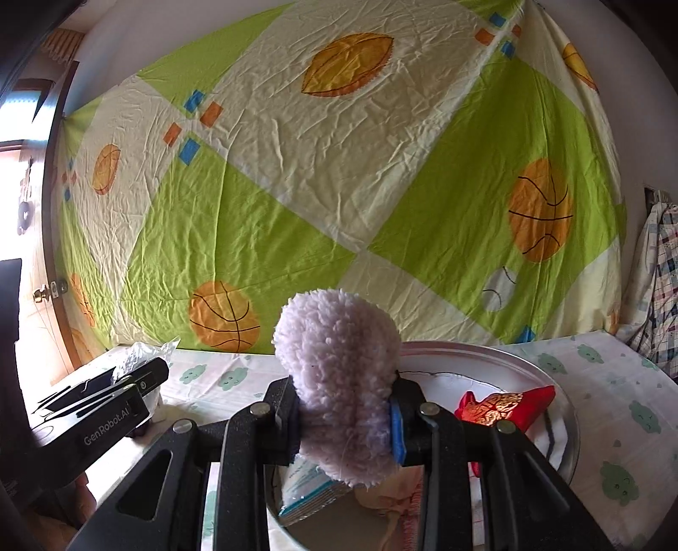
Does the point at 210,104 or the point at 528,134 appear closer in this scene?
the point at 528,134

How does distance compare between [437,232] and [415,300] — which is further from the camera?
[415,300]

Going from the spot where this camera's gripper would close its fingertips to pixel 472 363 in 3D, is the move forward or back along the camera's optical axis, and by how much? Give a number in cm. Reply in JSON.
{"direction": "forward", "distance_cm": 15.0}

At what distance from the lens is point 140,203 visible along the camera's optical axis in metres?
0.370

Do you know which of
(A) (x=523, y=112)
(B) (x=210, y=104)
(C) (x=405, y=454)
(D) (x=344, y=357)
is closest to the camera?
(C) (x=405, y=454)

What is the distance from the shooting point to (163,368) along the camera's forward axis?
15.5cm

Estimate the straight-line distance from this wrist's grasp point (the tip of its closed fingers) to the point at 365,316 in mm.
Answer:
35

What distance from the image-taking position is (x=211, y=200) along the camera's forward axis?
0.353 meters

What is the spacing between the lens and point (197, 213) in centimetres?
36.1

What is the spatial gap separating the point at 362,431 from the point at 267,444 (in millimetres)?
36

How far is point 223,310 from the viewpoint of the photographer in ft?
1.346

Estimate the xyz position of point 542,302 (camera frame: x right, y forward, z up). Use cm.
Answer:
(33.4, 34.1, -1.7)

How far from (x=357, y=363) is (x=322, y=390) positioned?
0.018 m

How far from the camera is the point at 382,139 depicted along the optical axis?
1.002ft

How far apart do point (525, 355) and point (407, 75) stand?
0.456 m

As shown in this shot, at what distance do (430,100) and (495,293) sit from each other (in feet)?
0.999

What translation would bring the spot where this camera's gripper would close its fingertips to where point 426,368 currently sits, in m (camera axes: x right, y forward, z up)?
(0.107, 0.182, -0.061)

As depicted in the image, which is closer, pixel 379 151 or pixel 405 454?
pixel 405 454

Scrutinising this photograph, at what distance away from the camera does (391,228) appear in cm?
34.7

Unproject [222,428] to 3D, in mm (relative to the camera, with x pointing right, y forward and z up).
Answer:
(-41, 73, -46)

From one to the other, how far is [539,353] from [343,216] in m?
0.373

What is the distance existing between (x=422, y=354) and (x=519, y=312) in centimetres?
20.1

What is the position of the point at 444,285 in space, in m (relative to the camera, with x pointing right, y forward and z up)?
(0.155, 0.374, 0.010)

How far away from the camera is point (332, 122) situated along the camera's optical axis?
0.303 meters

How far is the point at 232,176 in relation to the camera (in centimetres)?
33.9

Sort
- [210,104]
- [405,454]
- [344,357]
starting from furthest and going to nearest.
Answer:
1. [210,104]
2. [344,357]
3. [405,454]

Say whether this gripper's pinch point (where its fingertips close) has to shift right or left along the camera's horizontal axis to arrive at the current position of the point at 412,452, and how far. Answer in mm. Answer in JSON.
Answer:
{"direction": "right", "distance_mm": 20}
